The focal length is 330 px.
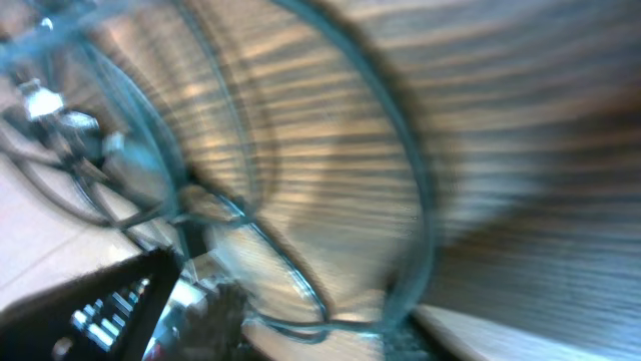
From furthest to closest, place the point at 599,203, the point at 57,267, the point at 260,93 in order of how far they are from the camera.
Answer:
1. the point at 57,267
2. the point at 260,93
3. the point at 599,203

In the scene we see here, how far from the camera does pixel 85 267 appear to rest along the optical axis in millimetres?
772

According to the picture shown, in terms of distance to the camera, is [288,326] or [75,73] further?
[288,326]

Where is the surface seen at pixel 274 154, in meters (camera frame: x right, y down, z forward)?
(-0.011, -0.006, 0.084)

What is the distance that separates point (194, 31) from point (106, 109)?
8.5cm

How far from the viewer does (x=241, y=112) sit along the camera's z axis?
8.1 centimetres

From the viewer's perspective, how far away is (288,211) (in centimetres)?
10.0

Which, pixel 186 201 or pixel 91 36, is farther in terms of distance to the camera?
pixel 186 201

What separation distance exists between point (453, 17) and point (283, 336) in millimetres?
229

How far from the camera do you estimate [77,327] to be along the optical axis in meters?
0.14

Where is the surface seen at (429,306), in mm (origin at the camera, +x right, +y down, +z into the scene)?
(30, 34, 88)

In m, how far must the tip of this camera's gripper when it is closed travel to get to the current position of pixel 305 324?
0.08

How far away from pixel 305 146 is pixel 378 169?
18 mm

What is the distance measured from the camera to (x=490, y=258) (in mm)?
63

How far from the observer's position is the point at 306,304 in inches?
5.75

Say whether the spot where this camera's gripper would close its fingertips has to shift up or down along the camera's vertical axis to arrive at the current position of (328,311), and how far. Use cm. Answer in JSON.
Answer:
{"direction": "down", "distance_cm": 2.1}

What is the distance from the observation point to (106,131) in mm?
149

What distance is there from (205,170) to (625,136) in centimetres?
11.0

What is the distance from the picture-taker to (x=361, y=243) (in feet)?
0.29

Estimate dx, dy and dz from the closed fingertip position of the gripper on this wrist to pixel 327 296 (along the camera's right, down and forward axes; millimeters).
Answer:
(4, 11, 31)

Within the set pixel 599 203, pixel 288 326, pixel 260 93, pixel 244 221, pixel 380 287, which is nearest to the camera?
pixel 599 203

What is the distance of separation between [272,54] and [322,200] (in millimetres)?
38

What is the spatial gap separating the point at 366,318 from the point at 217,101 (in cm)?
8.9

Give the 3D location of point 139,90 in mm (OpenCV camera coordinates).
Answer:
(-57, -28, 104)

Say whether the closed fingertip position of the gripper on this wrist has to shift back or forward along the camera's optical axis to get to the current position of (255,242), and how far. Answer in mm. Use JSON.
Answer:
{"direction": "forward", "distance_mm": 38}

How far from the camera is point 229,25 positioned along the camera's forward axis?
2.51 inches
